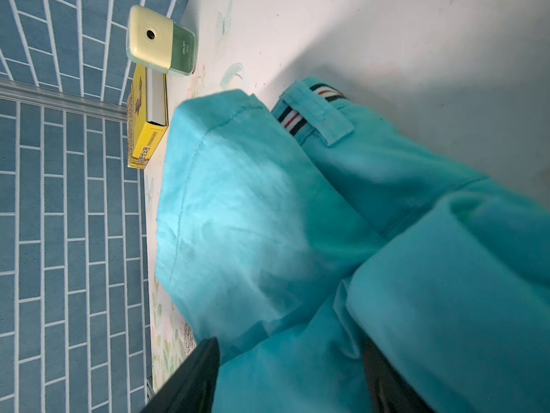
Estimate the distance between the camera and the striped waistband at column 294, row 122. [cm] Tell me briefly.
Depth: 12.2cm.
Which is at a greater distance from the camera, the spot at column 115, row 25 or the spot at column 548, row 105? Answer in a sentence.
The spot at column 115, row 25 is the farther one.
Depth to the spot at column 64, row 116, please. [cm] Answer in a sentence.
That's 64.7cm.
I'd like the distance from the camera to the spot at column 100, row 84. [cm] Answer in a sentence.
Its depth is about 60.8cm.
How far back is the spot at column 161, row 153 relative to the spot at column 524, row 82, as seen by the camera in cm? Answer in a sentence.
It's 43.9cm deeper.
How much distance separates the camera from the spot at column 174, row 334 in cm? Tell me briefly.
44.8cm, roughly.
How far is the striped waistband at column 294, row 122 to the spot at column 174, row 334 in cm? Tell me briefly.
Somewhere around 47.0cm.
